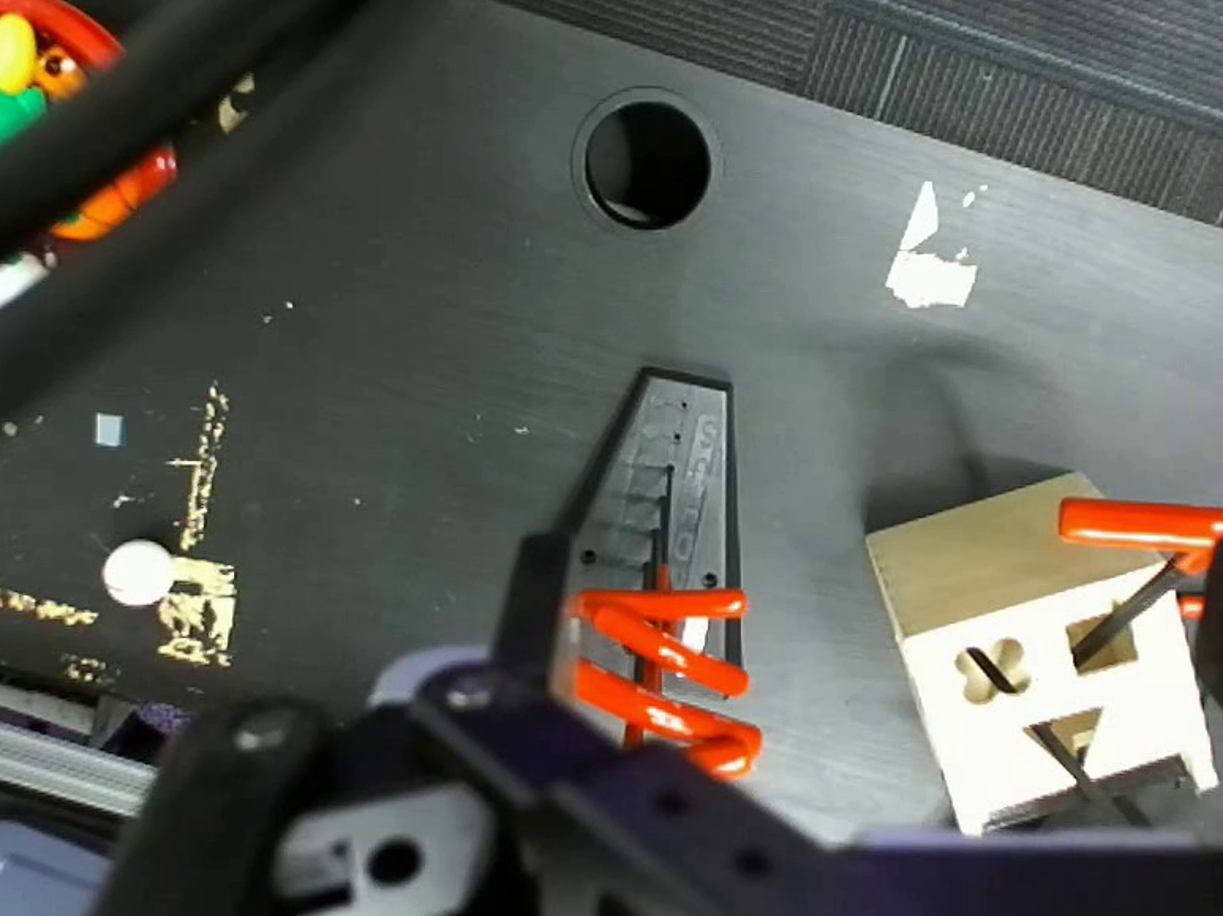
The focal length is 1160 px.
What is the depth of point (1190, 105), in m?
1.372
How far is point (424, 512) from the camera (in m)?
0.743
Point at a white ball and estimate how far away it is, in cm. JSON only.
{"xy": [142, 563], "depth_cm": 74.2}
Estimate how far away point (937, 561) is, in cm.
66.8
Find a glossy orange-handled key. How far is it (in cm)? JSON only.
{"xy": [1097, 523], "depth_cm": 48.9}
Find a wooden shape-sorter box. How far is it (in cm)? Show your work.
Location: (993, 586)
Opposite edges: (917, 698), (1180, 618)
Span in pixels = √((1180 − 917)² + (698 − 618)²) = 275 px
Real span ≈ 14.3 cm
Distance = focal length × real span ÷ span in pixels = 1160 × 14.3 ÷ 275 = 60.3 cm
